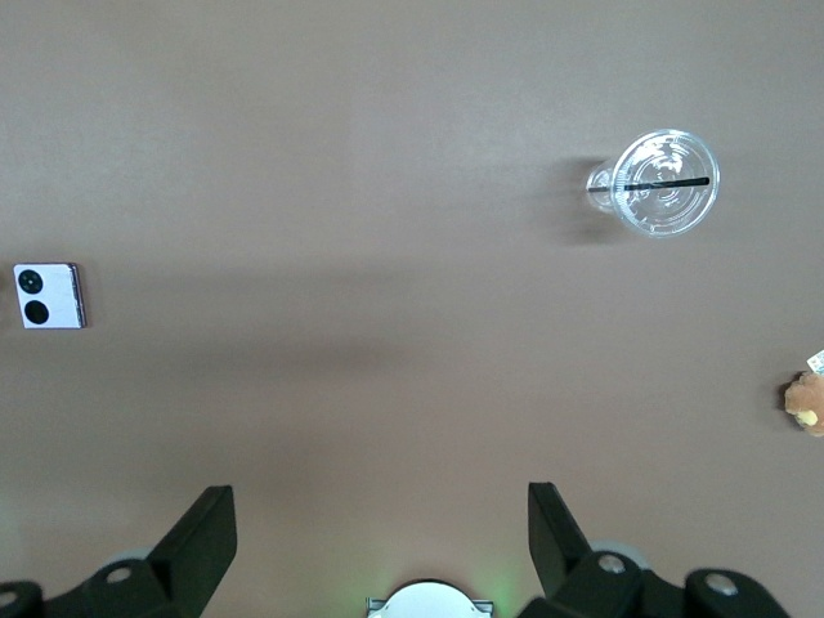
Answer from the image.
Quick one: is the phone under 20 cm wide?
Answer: Yes.
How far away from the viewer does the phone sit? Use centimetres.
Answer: 62.7
